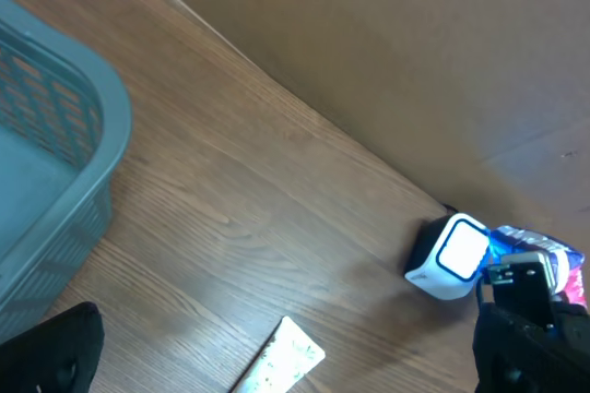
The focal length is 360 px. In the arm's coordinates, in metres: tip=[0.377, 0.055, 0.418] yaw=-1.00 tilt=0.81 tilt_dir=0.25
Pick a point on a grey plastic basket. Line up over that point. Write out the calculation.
Grey plastic basket: at (24, 85)
Spot straight below the gripper: (182, 310)
Error right in the image ≈ -0.166 m
Error up in the image ≈ 0.192 m
Image right, in the arm's axes = (cos(yaw), sin(yaw)) = (cos(-1.00), sin(-1.00)) = (0.540, -0.841)
Image up, in the arm's axes = (-sin(yaw), cos(yaw)) = (0.841, 0.540)
Move = error right × image right + error up × image up = -0.166 × (0.540, -0.841) + 0.192 × (0.841, 0.540) = (0.072, 0.243) m
New position = tip + move = (0.377, 0.055) + (0.072, 0.243) = (0.449, 0.298) m
Length of the move = √(0.072² + 0.243²) = 0.253 m
Lined up before moving (within 0.02 m)? 0.253 ≥ 0.02, so no
